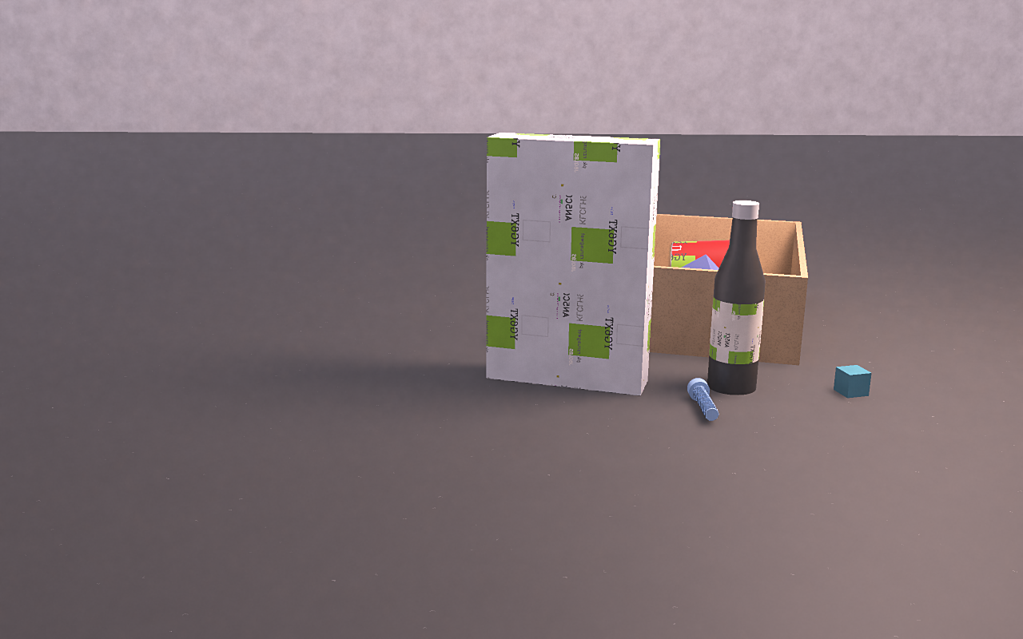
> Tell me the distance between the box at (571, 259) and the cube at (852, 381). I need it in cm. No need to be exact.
About 37 cm apart.
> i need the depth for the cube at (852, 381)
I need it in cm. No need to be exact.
Close to 118 cm.
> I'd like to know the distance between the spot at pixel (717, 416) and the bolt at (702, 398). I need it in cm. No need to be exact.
Approximately 4 cm.
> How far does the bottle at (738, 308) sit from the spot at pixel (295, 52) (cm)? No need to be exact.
The distance is about 301 cm.
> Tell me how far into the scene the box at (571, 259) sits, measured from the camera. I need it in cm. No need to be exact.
116 cm or so.
